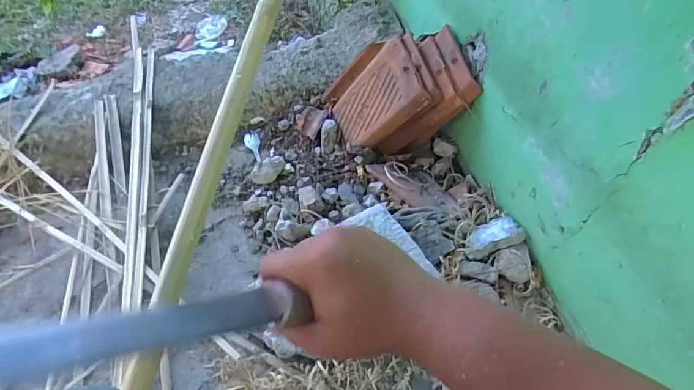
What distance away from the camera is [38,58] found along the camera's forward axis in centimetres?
178.3

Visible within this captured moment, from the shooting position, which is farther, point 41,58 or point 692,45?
point 41,58

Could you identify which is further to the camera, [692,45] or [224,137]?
[692,45]

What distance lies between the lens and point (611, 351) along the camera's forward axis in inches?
27.67

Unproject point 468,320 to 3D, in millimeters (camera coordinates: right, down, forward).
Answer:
(75, 77, 278)

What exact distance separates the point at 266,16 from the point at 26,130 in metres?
0.882

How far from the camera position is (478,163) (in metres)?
0.960

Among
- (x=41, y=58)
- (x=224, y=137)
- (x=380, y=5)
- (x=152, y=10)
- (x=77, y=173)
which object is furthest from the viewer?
(x=152, y=10)

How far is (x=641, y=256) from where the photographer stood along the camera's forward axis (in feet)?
2.009

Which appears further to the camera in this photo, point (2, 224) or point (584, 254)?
point (2, 224)

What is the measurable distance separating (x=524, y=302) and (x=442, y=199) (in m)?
0.259

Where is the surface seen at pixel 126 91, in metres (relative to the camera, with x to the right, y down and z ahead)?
(-0.525, -0.246, 1.079)

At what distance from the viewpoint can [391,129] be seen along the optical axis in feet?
3.225

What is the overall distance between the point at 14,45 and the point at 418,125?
1.788m

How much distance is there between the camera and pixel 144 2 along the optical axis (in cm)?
213.6

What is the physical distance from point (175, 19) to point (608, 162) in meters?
2.015

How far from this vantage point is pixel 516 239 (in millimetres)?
835

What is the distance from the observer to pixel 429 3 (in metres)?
1.019

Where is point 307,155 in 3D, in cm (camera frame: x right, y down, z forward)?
(-9.2, -9.2, 105.7)

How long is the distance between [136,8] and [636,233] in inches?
87.88

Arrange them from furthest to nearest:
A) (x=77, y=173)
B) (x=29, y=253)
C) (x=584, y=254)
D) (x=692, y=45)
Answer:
(x=77, y=173), (x=29, y=253), (x=584, y=254), (x=692, y=45)

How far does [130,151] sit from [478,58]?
0.757 metres

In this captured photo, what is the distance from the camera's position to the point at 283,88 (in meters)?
1.136
